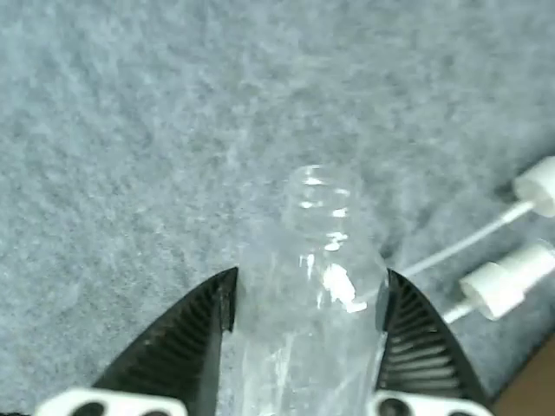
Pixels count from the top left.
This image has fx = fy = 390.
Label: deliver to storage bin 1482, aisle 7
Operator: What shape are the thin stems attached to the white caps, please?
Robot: Long, thin and straight
Operator: Okay, the point at 514,260 versus the point at 196,60: which one's closer to the camera?
Robot: the point at 196,60
Operator: Which is nearer to the camera, would you say: the grey carpet located at 131,130 or the point at 180,333?
Robot: the point at 180,333
Operator: What distance is the point at 55,244 from the camera at?
Robot: 16.6 cm
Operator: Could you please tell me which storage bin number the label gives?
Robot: Bin 1482
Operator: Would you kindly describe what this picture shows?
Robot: A gripper with black ribbed fingers holds a clear bottle above a grey, felt-like surface, with white caps attached to thin tubes lying to the right and a brown edge in the bottom right corner.
Operator: Estimate the true distance between the grey carpet located at 131,130 and the point at 180,333.
Robot: 9.7 cm
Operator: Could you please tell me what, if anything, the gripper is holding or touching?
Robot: The gripper is holding a clear, see-through bottle between its black fingers.
